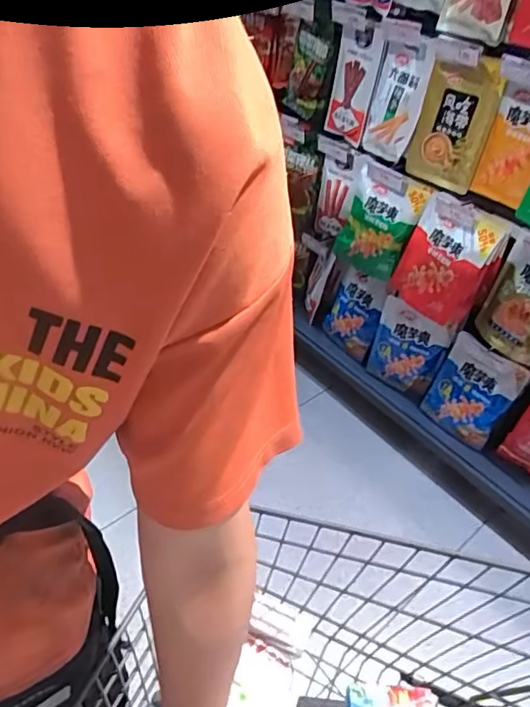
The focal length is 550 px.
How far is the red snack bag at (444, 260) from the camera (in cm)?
133.2
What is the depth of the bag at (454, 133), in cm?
121.0
